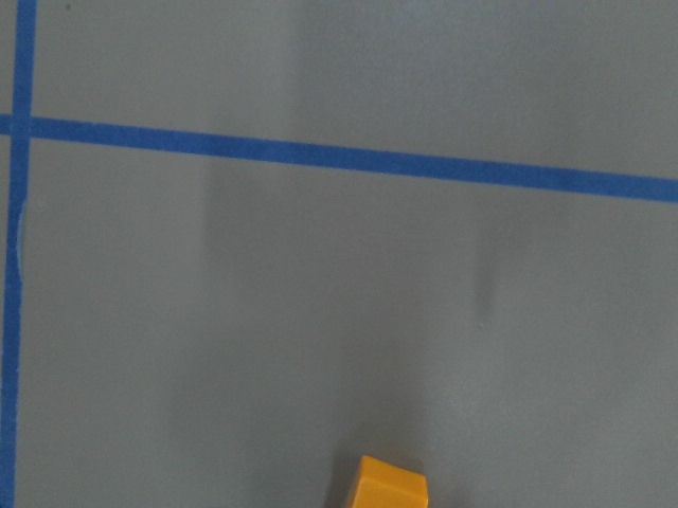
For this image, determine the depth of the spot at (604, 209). 21.3cm
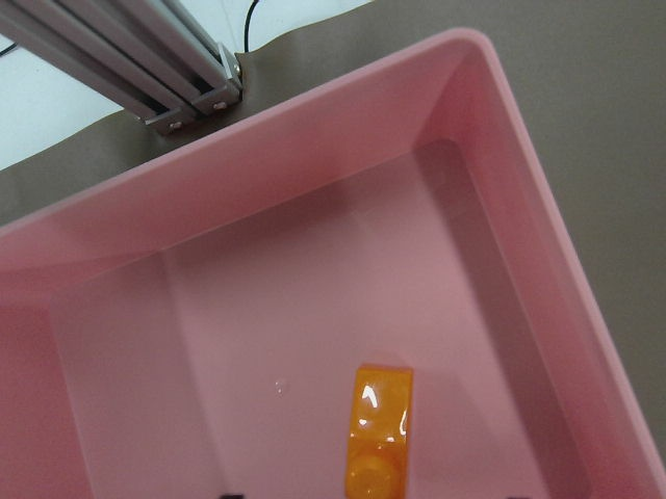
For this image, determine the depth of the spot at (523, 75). 28.9cm
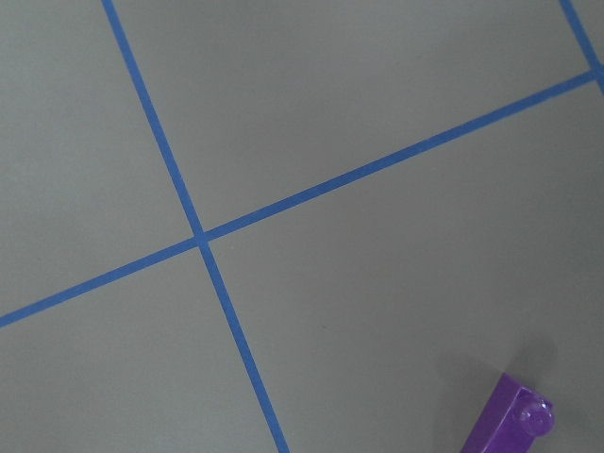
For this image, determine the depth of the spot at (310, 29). 41.0cm
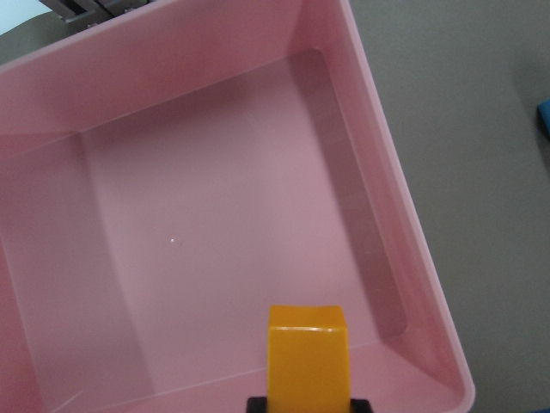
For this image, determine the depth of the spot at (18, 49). 34.0cm
